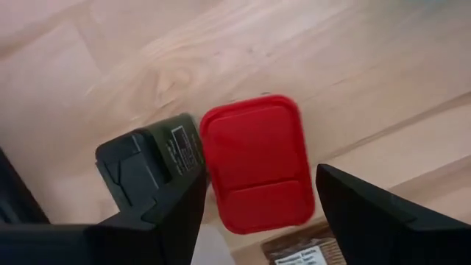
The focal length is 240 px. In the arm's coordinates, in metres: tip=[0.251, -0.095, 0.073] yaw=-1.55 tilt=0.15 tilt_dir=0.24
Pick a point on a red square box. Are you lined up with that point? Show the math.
Red square box: pixel (256, 159)
Spot straight below the gripper: (259, 174)
Gap right in the image ≈ -0.001 m
Gap up in the image ≈ 0.007 m
Image right, in the arm's axes = (cos(yaw), sin(yaw)) = (cos(-1.55), sin(-1.55)) = (0.021, -1.000)
Image up, in the arm's axes = (-sin(yaw), cos(yaw)) = (1.000, 0.021)
Move = gap right · image right + gap up · image up = -0.001 · (0.021, -1.000) + 0.007 · (1.000, 0.021) = (0.007, 0.001) m
Goal = tip + move = (0.251, -0.095) + (0.007, 0.001) = (0.258, -0.094) m
Length of the move = √(0.007² + 0.001²) = 0.007 m
Lined up (within 0.02 m)? 0.007 < 0.02, so yes
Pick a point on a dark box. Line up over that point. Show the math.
Dark box: pixel (147, 159)
Spot straight below the gripper: (259, 174)
Gap right in the image ≈ -0.054 m
Gap up in the image ≈ 0.006 m
Image right, in the arm's axes = (cos(yaw), sin(yaw)) = (cos(-1.55), sin(-1.55)) = (0.021, -1.000)
Image up, in the arm's axes = (-sin(yaw), cos(yaw)) = (1.000, 0.021)
Move = gap right · image right + gap up · image up = -0.054 · (0.021, -1.000) + 0.006 · (1.000, 0.021) = (0.005, 0.054) m
Goal = tip + move = (0.251, -0.095) + (0.005, 0.054) = (0.256, -0.041) m
Length of the move = √(0.005² + 0.054²) = 0.054 m
Lined up before moving (within 0.02 m)? 0.054 ≥ 0.02, so no
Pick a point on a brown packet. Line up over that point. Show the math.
Brown packet: pixel (299, 249)
Spot straight below the gripper: (259, 174)
Gap right in the image ≈ 0.040 m
Gap up in the image ≈ -0.098 m
Image right, in the arm's axes = (cos(yaw), sin(yaw)) = (cos(-1.55), sin(-1.55)) = (0.021, -1.000)
Image up, in the arm's axes = (-sin(yaw), cos(yaw)) = (1.000, 0.021)
Move = gap right · image right + gap up · image up = 0.040 · (0.021, -1.000) + (-0.098) · (1.000, 0.021) = (-0.097, -0.042) m
Goal = tip + move = (0.251, -0.095) + (-0.097, -0.042) = (0.154, -0.137) m
Length of the move = √((-0.097)² + (-0.042)²) = 0.106 m
Lined up before moving (within 0.02 m)? 0.106 ≥ 0.02, so no
